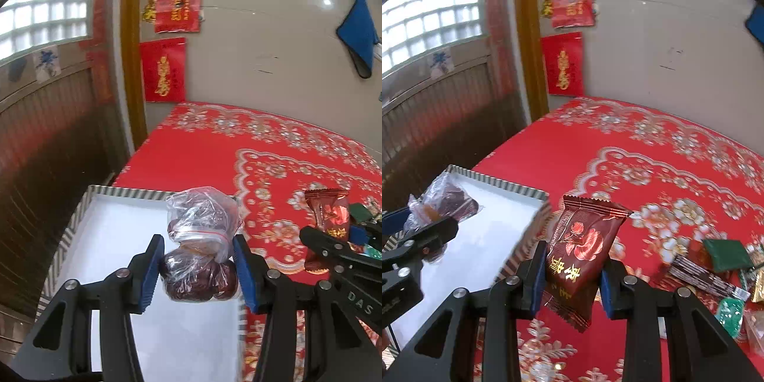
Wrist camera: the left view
Can you estimate how far the white tray at column 110, row 235 is from the surface at column 344, row 262? No need to be exact. Reply in plain English.
Answer:
That's roughly 264 mm.
How far does the camera sit from the white tray at column 110, row 235? No need to be exact. Reply in plain English.
Answer:
Looks like 232 mm.
Which is nearest the camera out of the surface at column 104, row 189 and the surface at column 251, row 99? Reply in plain English.
Answer:
The nearer one is the surface at column 104, row 189.
Depth of the surface at column 167, row 185 from the viewer? No need to be exact. Reply in plain English.
Answer:
The surface at column 167, row 185 sits about 308 mm away.
Does the camera see the surface at column 312, row 197 at a greater distance than the surface at column 187, row 276?
Answer:
yes
Please tell me the depth of the surface at column 52, row 271 as seen from the camera. No need to be exact. Reply in plain English.
Answer:
Its depth is about 154 mm.
